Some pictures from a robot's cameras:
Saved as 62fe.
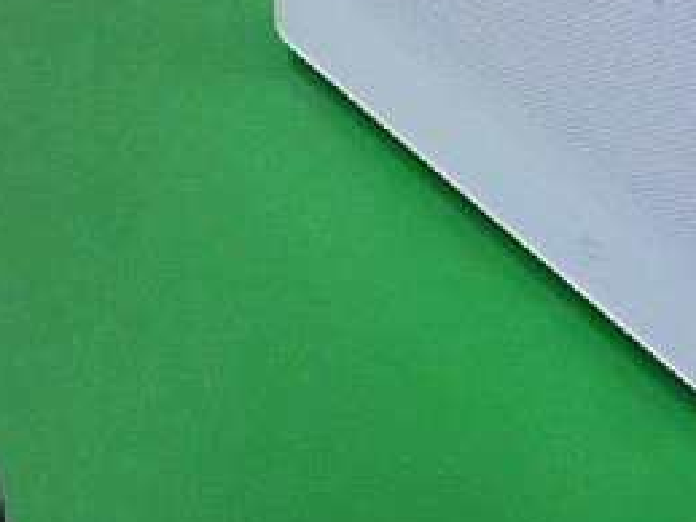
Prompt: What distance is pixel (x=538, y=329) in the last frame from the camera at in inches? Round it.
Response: 18

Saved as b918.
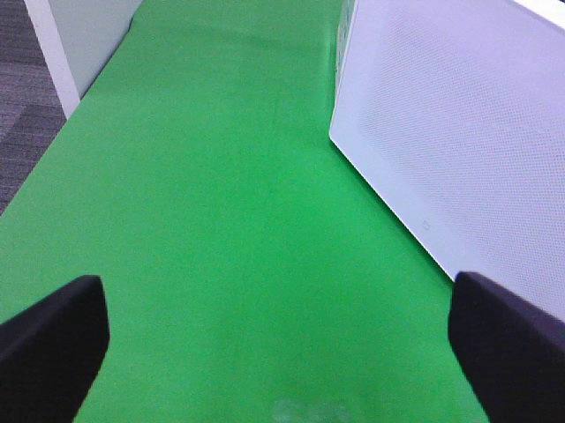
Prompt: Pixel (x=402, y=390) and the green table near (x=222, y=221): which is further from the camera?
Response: green table near (x=222, y=221)

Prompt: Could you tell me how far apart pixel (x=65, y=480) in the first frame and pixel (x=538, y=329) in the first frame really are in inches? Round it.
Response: 6

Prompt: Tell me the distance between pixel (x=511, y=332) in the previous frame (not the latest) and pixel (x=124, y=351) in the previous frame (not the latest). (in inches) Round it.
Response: 5

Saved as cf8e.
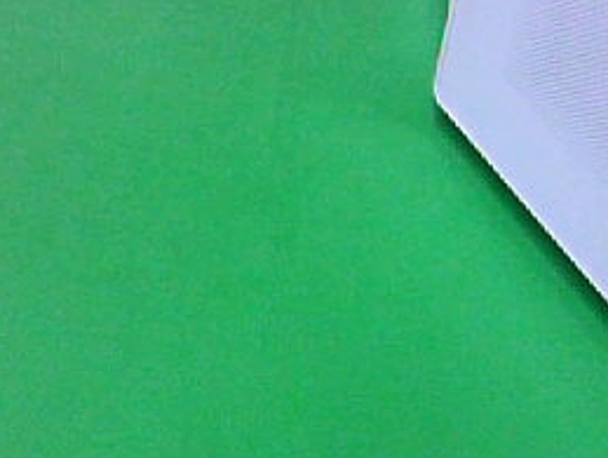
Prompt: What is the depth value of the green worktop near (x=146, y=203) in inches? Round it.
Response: 20

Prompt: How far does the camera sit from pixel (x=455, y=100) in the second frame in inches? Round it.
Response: 13

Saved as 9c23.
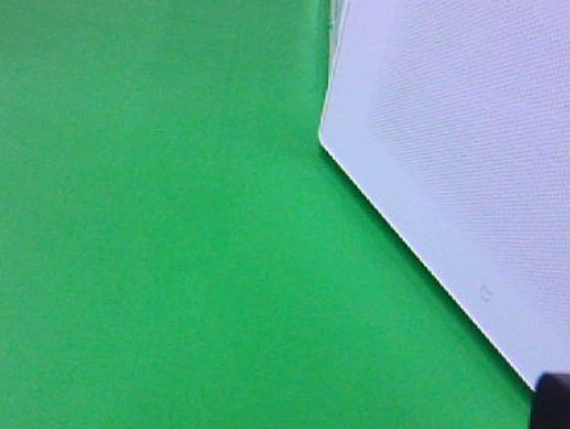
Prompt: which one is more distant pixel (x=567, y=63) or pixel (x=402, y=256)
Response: pixel (x=402, y=256)

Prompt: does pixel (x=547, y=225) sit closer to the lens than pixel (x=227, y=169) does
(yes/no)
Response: Yes.

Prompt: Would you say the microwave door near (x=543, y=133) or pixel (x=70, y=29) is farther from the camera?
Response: pixel (x=70, y=29)

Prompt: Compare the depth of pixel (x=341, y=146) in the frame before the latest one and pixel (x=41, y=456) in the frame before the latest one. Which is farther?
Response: pixel (x=341, y=146) in the frame before the latest one

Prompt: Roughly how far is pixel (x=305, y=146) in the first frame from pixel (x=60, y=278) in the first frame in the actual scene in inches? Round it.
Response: 4

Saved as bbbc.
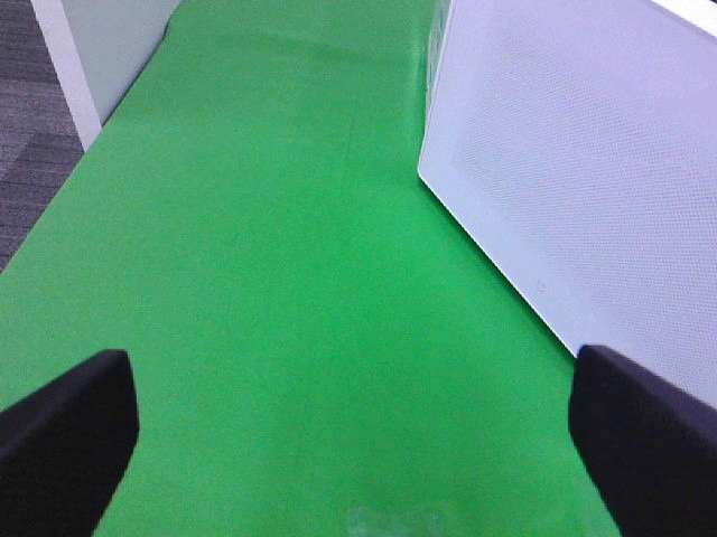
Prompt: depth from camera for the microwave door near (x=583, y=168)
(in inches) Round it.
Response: 14

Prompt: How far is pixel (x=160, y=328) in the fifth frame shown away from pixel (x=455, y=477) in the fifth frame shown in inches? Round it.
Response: 9

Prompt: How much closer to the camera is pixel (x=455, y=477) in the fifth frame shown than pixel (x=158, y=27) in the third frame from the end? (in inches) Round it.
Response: 9

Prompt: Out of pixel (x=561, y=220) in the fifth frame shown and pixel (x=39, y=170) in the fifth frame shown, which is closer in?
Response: pixel (x=561, y=220) in the fifth frame shown

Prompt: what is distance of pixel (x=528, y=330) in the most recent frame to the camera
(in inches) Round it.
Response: 17

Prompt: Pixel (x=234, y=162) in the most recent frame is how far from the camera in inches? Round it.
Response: 22

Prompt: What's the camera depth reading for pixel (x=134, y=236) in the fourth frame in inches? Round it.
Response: 19

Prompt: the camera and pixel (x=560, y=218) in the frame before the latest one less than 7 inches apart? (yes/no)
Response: No.

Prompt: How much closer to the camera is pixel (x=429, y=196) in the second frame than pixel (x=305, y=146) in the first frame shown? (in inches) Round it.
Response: 4

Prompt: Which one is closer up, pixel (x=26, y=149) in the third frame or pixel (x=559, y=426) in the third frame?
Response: pixel (x=559, y=426) in the third frame

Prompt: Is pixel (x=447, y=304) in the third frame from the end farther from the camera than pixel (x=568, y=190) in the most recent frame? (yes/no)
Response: Yes.

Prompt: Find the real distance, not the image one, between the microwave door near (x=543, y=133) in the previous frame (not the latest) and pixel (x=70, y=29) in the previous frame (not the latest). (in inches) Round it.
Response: 17

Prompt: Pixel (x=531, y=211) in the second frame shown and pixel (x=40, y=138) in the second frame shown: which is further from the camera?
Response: pixel (x=40, y=138) in the second frame shown

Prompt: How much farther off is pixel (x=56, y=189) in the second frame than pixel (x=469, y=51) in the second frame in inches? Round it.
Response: 7

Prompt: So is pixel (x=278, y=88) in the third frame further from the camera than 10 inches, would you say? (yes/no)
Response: Yes.

